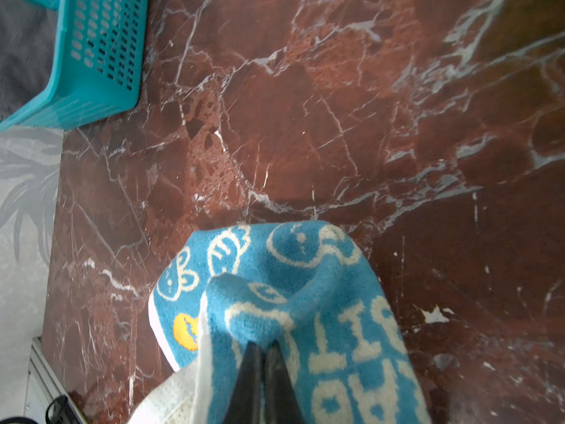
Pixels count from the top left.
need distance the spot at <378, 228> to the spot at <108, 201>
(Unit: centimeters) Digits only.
40.1
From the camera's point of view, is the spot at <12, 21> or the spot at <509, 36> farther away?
spot at <12, 21>
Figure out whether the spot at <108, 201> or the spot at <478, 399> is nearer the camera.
spot at <478, 399>
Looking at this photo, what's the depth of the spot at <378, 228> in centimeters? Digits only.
16.6
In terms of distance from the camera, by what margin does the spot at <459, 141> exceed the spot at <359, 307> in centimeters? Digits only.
2.1
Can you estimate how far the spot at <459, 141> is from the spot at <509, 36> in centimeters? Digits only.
5.4
